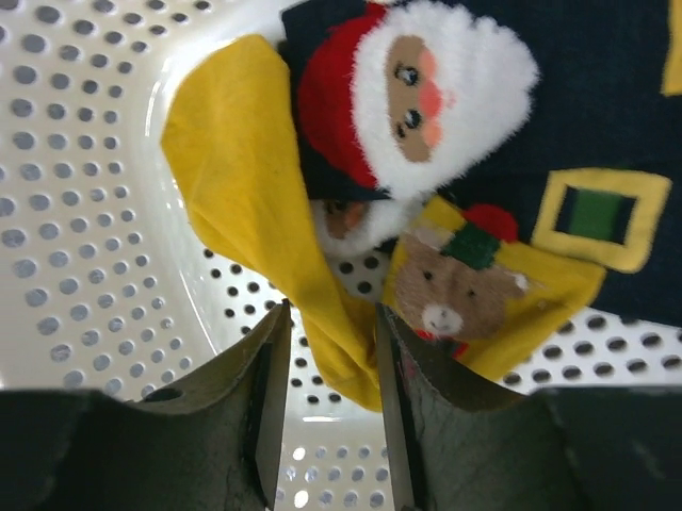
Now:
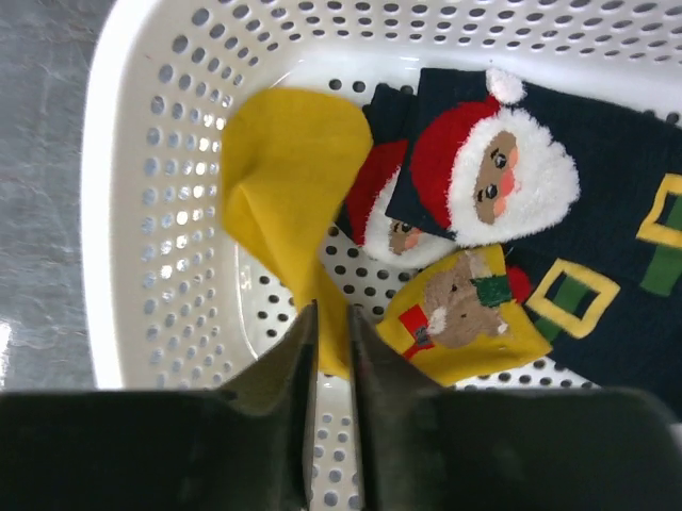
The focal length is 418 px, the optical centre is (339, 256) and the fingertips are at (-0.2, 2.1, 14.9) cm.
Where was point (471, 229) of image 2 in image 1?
[405, 177]
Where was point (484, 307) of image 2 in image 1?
[482, 270]
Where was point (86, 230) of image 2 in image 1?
out of view
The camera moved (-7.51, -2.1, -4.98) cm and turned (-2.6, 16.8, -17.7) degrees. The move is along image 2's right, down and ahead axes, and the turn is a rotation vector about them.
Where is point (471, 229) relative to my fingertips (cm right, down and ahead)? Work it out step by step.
Match in image 1: (405, 177)
Lens distortion: small
With the camera's turn undone = (405, 177) rotated by (2.6, -16.8, 17.7) degrees = (307, 163)
Parallax in x = 307 − 471 = -164 px
Pixels from centre = 307 − 339 = -32 px
Depth = (focal length × move right − pixels from centre × move ahead) / parallax = (418 × (-7.51) − (-32) × (-4.98)) / (-164) = (-3139.18 − 159.36) / (-164) = -3298.54 / (-164) = 20.1 cm
Right of the camera = (x − centre x) × depth / focal length = (471 − 339) × 20.1 / 418 = 6.3 cm
Down from the camera = (y − centre y) × depth / focal length = (229 − 256) × 20.1 / 418 = -1.3 cm
Offset = (right, down, depth) − fingertips = (6.3, -1.3, 20.1) − (-0.2, 2.1, 14.9) = (6.5, -3.4, 5.2) cm
Between the fingers? no
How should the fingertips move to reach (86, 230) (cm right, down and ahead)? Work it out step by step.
Match in image 1: out of view, so can't triangulate
Estimated depth ≈ 14.9 cm
Right of the camera = (x − centre x) × depth / focal length = (86 − 339) × 14.9 / 418 = -9.0 cm
Down from the camera = (y − centre y) × depth / focal length = (230 − 256) × 14.9 / 418 = -0.9 cm
Offset = (right, down, depth) − fingertips = (-9.0, -0.9, 14.9) − (-0.2, 2.1, 14.9) = (-8.8, -3.0, 0.0) cm
Between the fingers? no
